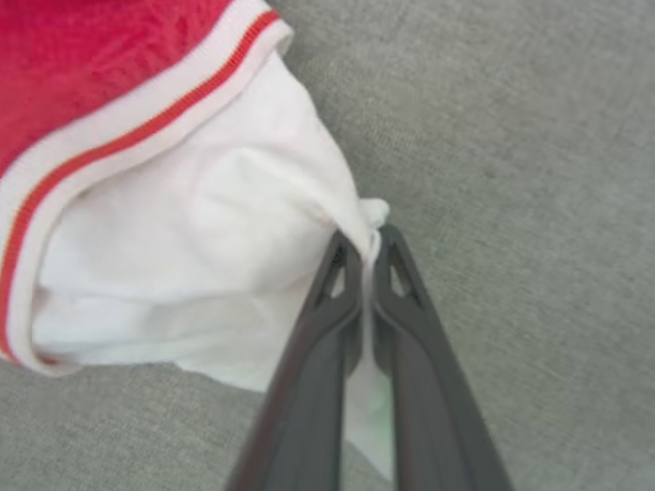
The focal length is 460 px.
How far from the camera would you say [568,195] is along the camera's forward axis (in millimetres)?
140

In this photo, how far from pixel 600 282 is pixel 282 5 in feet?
0.437

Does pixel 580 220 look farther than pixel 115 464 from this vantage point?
No

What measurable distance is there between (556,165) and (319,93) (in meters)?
0.078

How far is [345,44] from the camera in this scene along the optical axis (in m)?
0.134

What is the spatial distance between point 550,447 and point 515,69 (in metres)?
0.124

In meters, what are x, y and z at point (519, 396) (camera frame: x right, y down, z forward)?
(0.063, 0.049, 0.148)

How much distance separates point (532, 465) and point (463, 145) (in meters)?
0.108

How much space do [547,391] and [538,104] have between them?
93 mm

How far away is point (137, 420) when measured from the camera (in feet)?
0.516

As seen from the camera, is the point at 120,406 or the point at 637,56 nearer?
the point at 637,56

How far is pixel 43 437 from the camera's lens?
0.162 meters

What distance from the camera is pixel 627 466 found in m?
0.151

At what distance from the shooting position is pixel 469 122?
13.7 centimetres

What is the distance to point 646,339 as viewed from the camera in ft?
0.477

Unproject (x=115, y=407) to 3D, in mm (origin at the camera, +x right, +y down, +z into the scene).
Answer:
(-69, 53, 157)

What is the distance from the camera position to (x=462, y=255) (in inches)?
5.61

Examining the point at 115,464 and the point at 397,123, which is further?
the point at 115,464

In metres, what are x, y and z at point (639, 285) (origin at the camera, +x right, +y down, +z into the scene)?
(0.102, 0.013, 0.143)

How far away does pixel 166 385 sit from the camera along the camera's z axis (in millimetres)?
154

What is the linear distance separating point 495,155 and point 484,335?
0.058 metres
